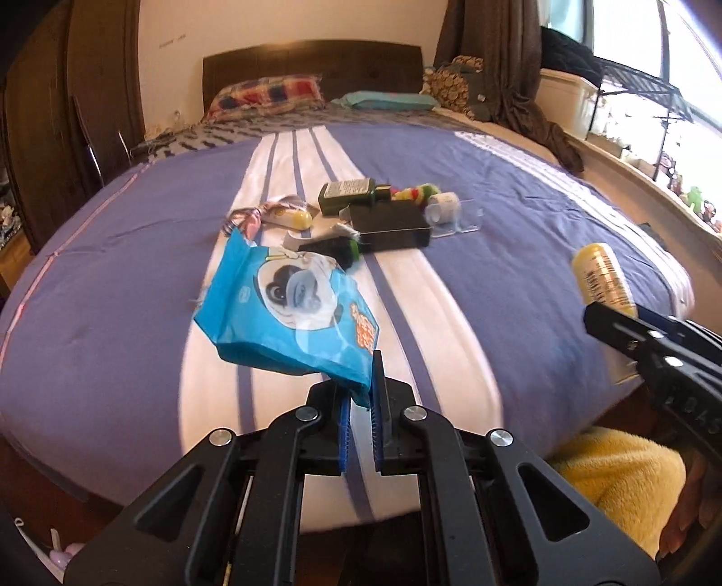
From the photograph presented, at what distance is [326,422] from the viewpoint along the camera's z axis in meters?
0.077

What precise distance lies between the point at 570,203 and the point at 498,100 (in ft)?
3.687

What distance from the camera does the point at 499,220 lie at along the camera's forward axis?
0.302 metres

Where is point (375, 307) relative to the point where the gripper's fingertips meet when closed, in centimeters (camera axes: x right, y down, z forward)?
(1.0, -2.3, 6.7)

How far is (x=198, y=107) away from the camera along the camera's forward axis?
1.303m

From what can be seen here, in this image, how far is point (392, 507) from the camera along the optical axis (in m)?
0.118

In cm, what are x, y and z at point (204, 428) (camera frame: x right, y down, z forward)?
(-9.3, 8.1, 13.1)

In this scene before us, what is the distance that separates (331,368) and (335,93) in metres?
1.882

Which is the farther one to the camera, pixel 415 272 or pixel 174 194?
pixel 174 194

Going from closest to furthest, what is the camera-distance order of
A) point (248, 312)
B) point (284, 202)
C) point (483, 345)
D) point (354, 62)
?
point (248, 312), point (483, 345), point (284, 202), point (354, 62)

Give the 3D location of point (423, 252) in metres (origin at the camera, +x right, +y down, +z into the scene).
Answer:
(0.056, -0.035, 0.247)

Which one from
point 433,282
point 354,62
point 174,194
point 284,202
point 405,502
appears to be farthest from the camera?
point 354,62

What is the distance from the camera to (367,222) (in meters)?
0.255

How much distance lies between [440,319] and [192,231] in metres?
0.294

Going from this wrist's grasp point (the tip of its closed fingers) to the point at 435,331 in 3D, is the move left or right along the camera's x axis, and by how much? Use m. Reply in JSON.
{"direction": "right", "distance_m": 0.049}

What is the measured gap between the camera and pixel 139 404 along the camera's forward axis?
132 mm

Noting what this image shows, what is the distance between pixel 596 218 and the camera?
1.266ft

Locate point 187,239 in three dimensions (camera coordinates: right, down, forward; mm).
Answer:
(-203, -60, 276)

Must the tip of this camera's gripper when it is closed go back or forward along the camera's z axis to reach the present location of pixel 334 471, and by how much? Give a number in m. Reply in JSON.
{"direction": "back", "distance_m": 0.066}

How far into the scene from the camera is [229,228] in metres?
0.277

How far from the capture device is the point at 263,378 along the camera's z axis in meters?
0.155

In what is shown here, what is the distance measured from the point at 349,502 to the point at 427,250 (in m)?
0.212

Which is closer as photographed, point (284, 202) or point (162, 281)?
point (162, 281)

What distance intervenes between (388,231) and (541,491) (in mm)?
224

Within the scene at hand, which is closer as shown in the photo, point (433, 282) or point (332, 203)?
point (433, 282)

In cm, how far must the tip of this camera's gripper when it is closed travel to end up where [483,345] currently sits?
9.2

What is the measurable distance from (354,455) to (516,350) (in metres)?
0.128
